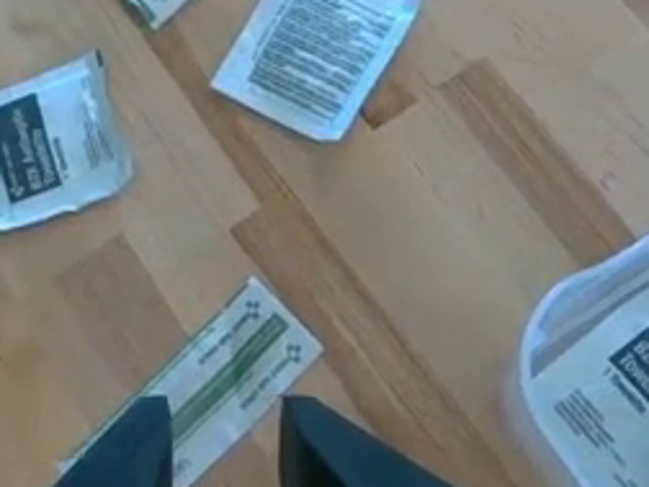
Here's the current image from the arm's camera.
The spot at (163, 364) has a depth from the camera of 27 centimeters.
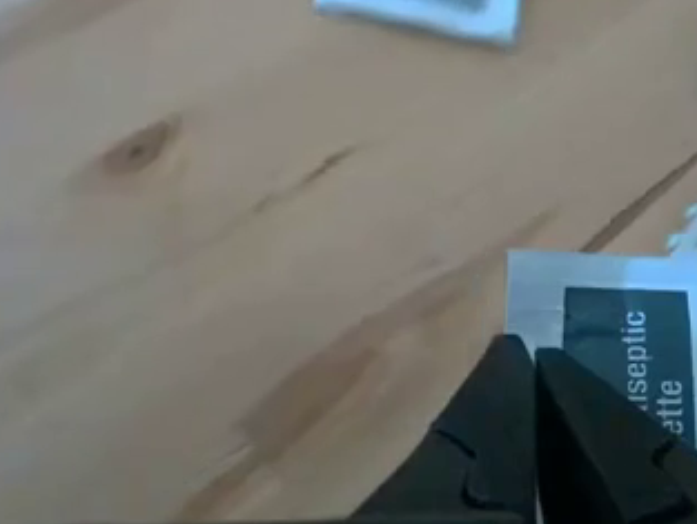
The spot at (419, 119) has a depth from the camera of 17 centimeters.
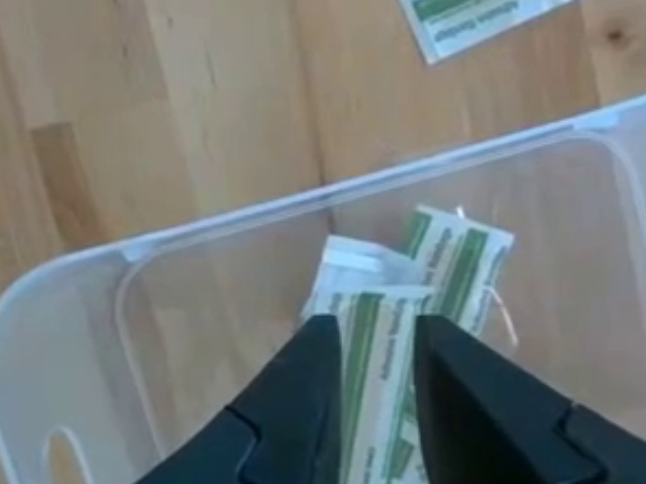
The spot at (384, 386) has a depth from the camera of 22 centimeters.
